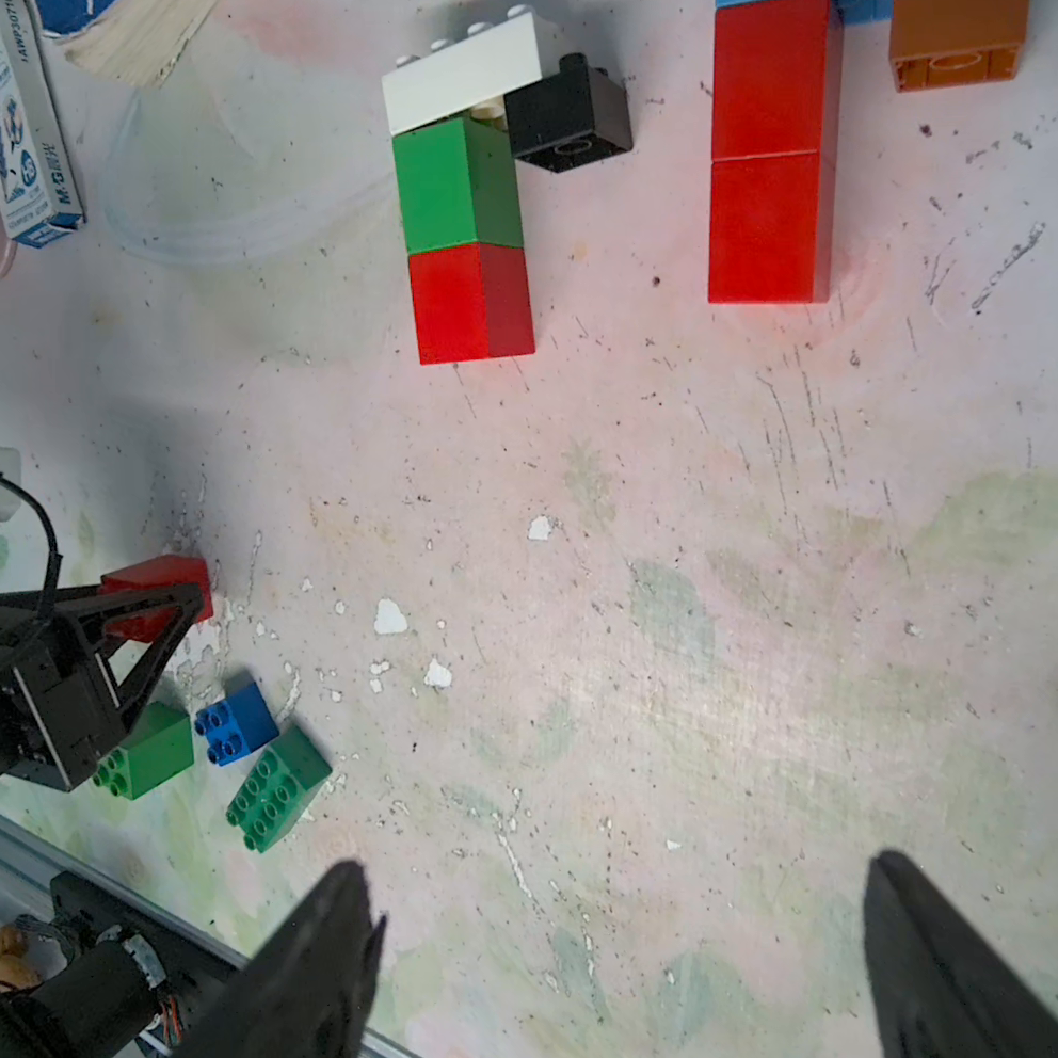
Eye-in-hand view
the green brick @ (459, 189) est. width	0.044 m
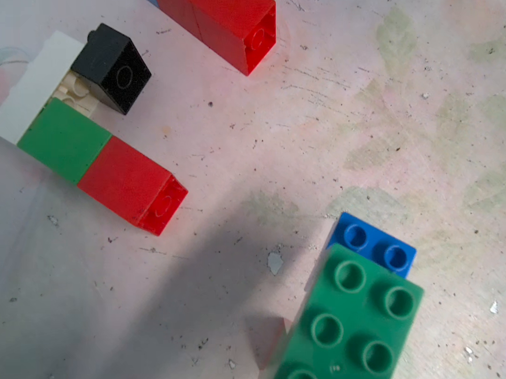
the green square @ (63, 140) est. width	0.038 m
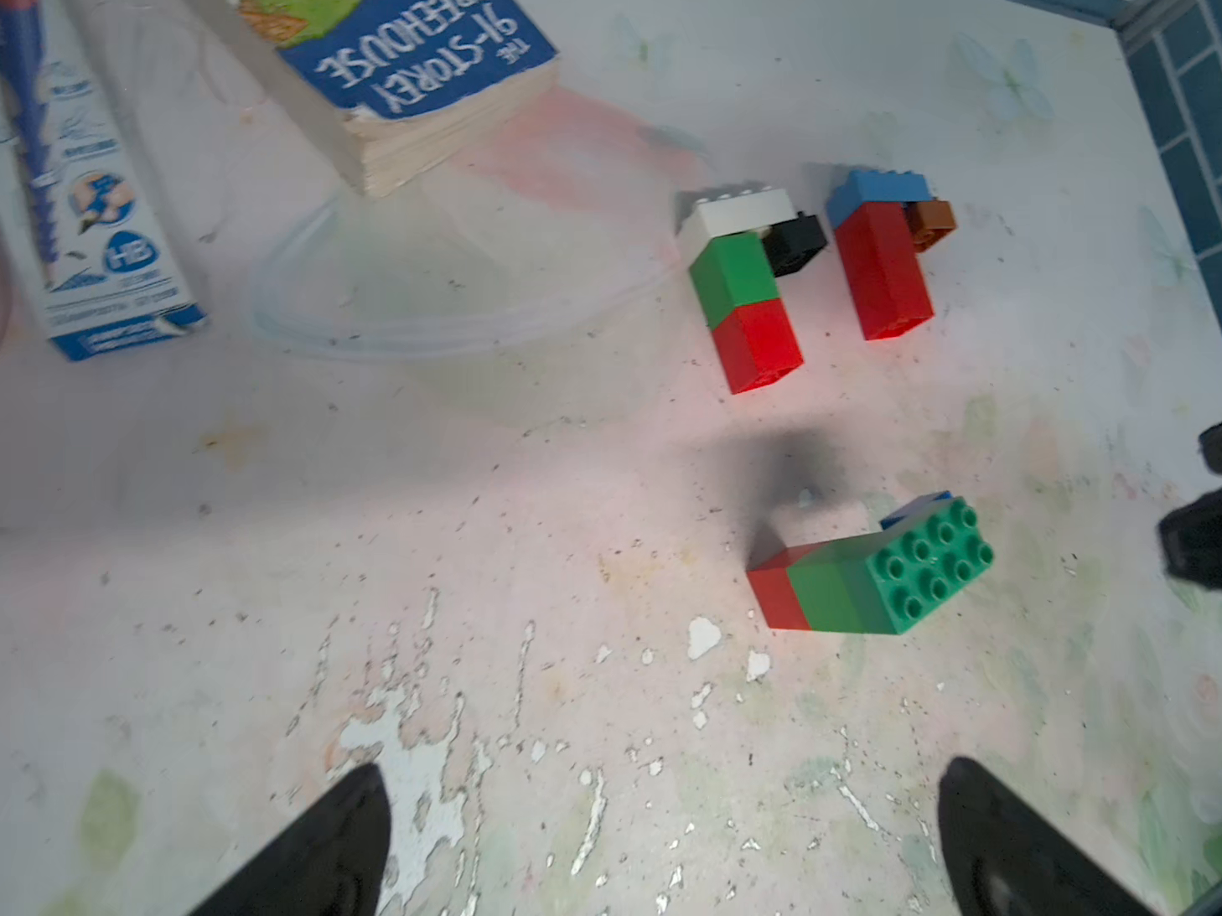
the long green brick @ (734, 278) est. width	0.044 m
